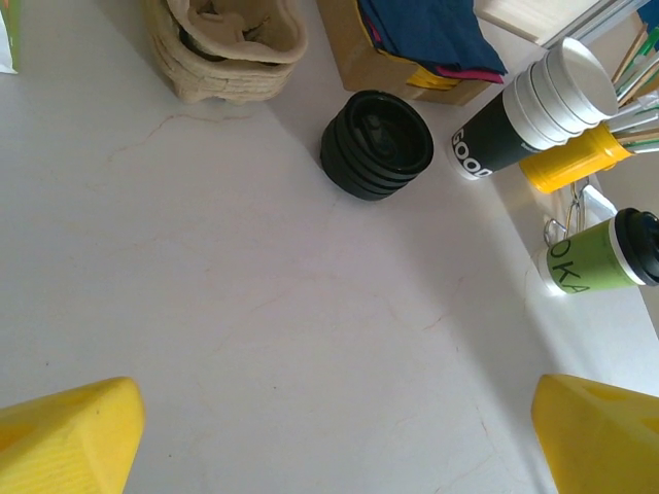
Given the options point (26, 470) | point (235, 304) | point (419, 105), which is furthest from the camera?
point (419, 105)

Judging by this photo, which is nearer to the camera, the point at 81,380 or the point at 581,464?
the point at 581,464

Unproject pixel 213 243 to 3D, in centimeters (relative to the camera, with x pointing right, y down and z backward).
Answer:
(-8.8, -0.2, -30.5)

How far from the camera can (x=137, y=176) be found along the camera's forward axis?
0.29 metres

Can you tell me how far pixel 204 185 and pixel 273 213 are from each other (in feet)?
0.20

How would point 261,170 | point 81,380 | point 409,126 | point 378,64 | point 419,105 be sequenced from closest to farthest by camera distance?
point 81,380
point 261,170
point 409,126
point 378,64
point 419,105

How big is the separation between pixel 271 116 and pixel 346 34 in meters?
0.13

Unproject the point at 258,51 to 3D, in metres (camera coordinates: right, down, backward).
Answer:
(-0.049, -0.134, -0.277)

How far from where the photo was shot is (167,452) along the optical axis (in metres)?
0.25

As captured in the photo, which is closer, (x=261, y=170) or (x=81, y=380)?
(x=81, y=380)

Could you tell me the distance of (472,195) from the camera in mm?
491

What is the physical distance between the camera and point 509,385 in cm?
41.7

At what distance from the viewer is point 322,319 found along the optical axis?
331mm

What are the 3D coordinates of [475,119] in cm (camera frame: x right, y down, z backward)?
(16.3, -14.3, -45.4)

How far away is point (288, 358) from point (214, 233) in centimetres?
11.1

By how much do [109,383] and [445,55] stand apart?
447 mm

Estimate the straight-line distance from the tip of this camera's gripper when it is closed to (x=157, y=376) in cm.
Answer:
20.4

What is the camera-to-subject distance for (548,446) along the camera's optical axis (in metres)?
0.09

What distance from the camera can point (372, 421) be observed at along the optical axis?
32.4 cm

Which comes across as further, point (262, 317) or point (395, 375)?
point (395, 375)

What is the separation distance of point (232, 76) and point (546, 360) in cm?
44.2

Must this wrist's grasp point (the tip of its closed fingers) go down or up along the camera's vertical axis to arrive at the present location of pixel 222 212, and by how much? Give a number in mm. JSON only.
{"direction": "up", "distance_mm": 61}

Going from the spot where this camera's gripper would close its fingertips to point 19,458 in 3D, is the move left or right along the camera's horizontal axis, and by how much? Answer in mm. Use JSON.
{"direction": "left", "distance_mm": 49}

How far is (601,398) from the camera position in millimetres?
77

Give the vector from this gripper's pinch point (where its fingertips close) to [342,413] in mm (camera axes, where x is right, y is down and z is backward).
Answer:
(8, 95, -220)

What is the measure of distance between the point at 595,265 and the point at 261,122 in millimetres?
389

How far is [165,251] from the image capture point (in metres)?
0.28
